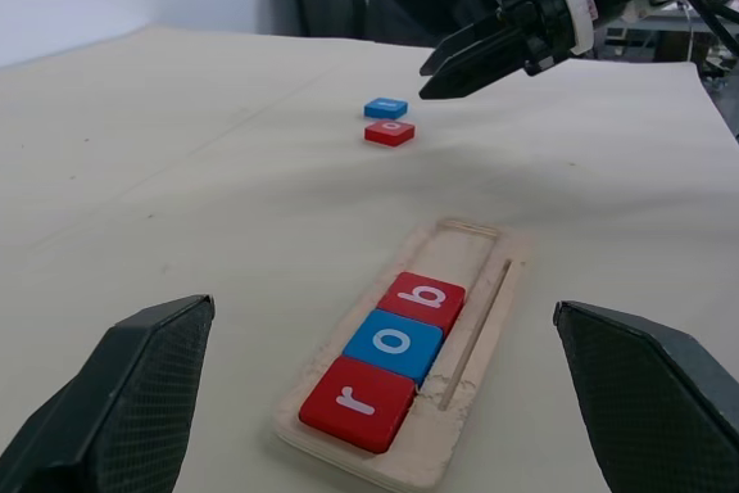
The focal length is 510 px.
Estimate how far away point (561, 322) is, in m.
0.10
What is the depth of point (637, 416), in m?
0.07
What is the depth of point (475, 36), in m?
0.32
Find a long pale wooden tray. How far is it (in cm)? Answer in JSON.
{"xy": [480, 257], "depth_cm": 25.5}
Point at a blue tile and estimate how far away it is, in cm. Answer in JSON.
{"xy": [394, 343], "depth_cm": 18.8}
